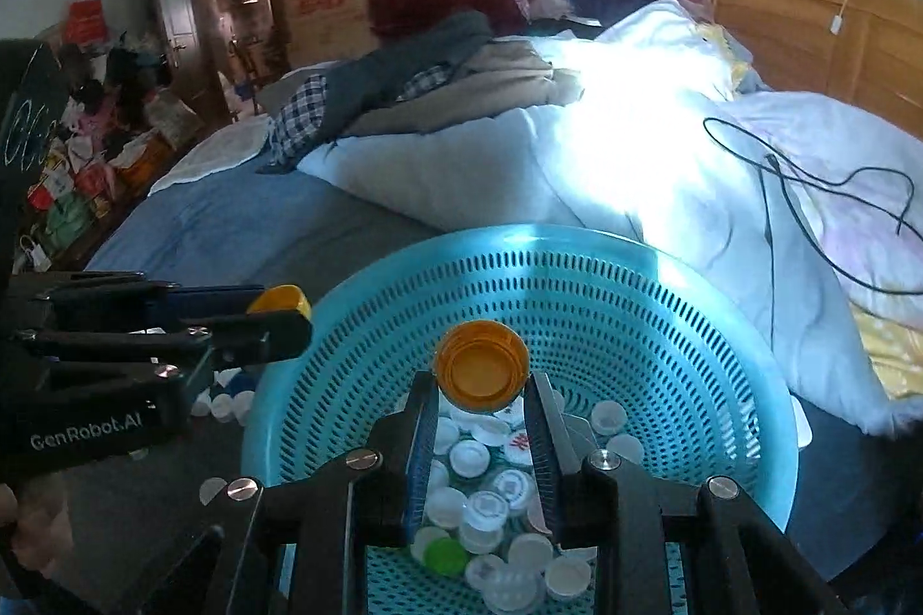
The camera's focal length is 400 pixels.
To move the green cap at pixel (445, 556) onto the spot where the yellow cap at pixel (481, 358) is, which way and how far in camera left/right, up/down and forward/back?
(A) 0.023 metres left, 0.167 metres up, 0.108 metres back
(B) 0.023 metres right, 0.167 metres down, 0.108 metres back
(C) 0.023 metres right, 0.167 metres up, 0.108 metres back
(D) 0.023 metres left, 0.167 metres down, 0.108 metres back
(C) 0.023 metres right, 0.167 metres up, 0.108 metres back

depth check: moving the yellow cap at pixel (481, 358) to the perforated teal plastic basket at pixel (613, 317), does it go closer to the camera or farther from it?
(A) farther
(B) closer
(A) farther

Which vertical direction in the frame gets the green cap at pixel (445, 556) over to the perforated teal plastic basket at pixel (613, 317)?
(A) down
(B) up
(B) up

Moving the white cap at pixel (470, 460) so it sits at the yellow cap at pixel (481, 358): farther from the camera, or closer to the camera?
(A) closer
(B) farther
(A) closer

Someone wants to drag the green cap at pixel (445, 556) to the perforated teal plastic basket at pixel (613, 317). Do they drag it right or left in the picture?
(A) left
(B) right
(B) right

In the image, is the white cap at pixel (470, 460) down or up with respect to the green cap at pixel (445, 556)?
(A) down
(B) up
(B) up

